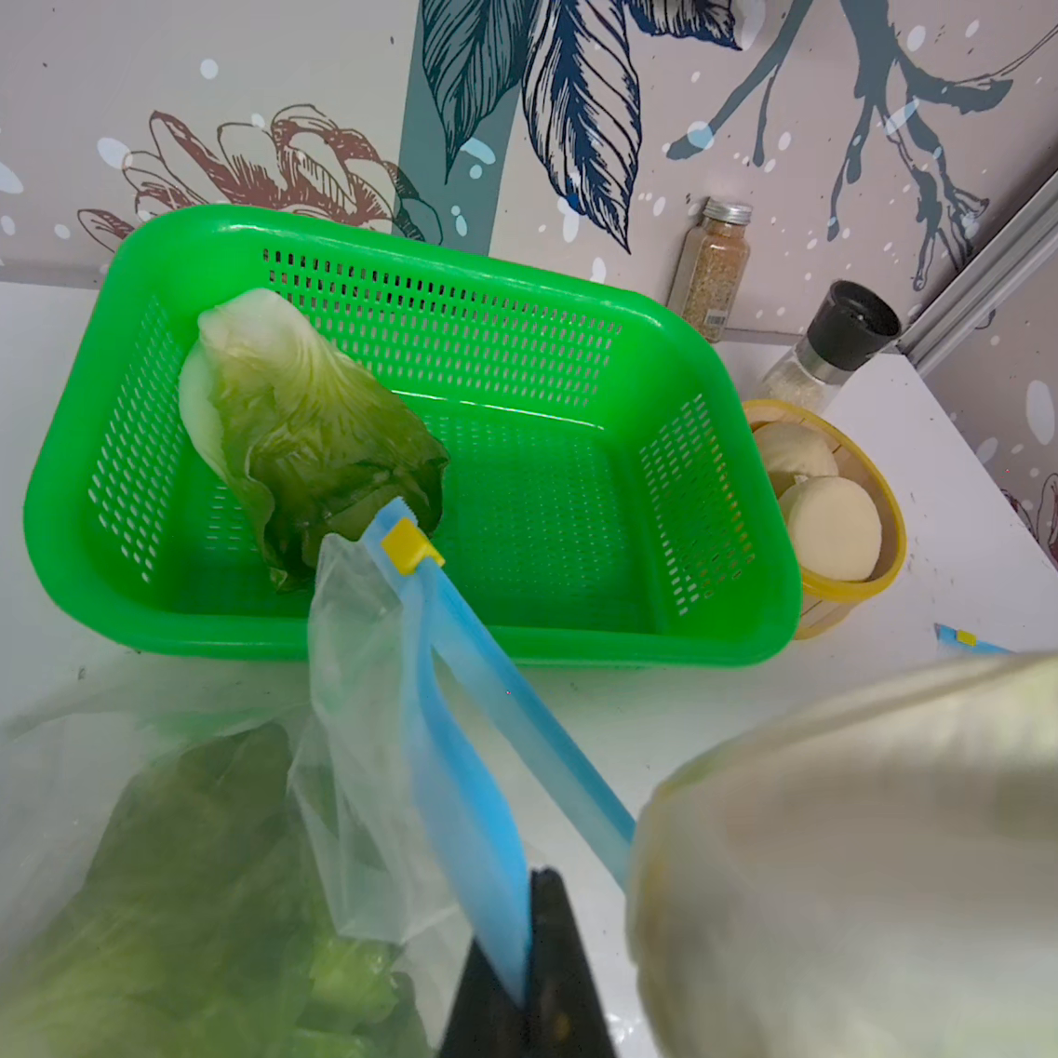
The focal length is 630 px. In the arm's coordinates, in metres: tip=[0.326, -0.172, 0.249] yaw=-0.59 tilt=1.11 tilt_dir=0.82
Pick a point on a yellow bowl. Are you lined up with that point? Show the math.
Yellow bowl: pixel (831, 598)
Going straight down, the gripper lands at: (351, 982)
Offset right in the picture ≈ 0.278 m
Offset up in the picture ≈ 0.202 m
Picture right, in the arm's axes = (cos(yaw), sin(yaw)) = (cos(-0.59), sin(-0.59)) = (0.831, -0.556)
Picture up, in the arm's axes = (-sin(yaw), cos(yaw)) = (0.556, 0.831)
Move = offset right × picture right + offset up × picture up = 0.278 × (0.831, -0.556) + 0.202 × (0.556, 0.831) = (0.343, 0.013) m
Target = tip + move = (0.326, -0.172) + (0.343, 0.013) = (0.669, -0.159) m
Distance to move = √(0.343² + 0.013²) = 0.343 m
Lined up (within 0.02 m)? 0.343 ≥ 0.02, so no
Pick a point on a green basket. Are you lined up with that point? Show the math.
Green basket: pixel (614, 544)
Going straight down, the gripper lands at: (351, 982)
Offset right in the picture ≈ 0.150 m
Offset up in the picture ≈ 0.252 m
Picture right, in the arm's axes = (cos(yaw), sin(yaw)) = (cos(-0.59), sin(-0.59)) = (0.831, -0.556)
Picture up, in the arm's axes = (-sin(yaw), cos(yaw)) = (0.556, 0.831)
Move = offset right × picture right + offset up × picture up = 0.150 × (0.831, -0.556) + 0.252 × (0.556, 0.831) = (0.265, 0.126) m
Target = tip + move = (0.326, -0.172) + (0.265, 0.126) = (0.591, -0.046) m
Distance to move = √(0.265² + 0.126²) = 0.293 m
Lined up (within 0.02 m)? 0.293 ≥ 0.02, so no
